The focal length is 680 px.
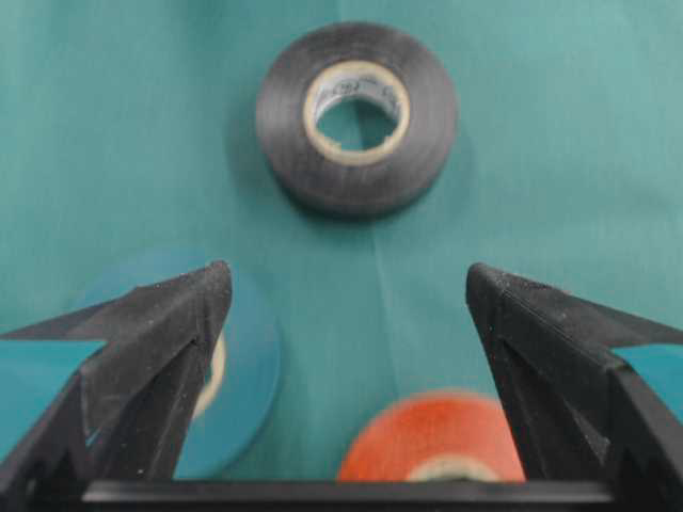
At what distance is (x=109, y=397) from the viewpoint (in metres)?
0.095

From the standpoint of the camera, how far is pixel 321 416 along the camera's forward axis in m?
0.223

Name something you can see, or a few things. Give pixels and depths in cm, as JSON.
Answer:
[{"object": "red tape", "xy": [439, 438], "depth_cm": 20.3}, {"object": "teal tape", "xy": [250, 357], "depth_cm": 21.1}, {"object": "black tape", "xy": [358, 116], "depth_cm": 25.1}]

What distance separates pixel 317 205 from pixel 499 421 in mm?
90

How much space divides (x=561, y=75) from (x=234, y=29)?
0.127 metres

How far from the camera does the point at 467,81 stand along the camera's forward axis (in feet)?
0.843

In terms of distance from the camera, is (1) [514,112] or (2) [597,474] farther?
(1) [514,112]

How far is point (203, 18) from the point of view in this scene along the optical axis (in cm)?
26.5

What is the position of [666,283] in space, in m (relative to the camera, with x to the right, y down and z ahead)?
(0.116, 0.011, 0.235)

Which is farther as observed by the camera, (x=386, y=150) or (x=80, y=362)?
(x=386, y=150)

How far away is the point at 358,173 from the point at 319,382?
0.071m

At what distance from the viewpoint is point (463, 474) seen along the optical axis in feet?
0.657

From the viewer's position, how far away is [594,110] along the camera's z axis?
0.253 m

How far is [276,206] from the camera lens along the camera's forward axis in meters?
0.243

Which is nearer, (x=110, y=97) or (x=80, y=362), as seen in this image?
(x=80, y=362)

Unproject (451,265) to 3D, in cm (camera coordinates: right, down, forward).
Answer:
(4.2, 0.5, 23.7)

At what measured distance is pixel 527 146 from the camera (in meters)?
0.249
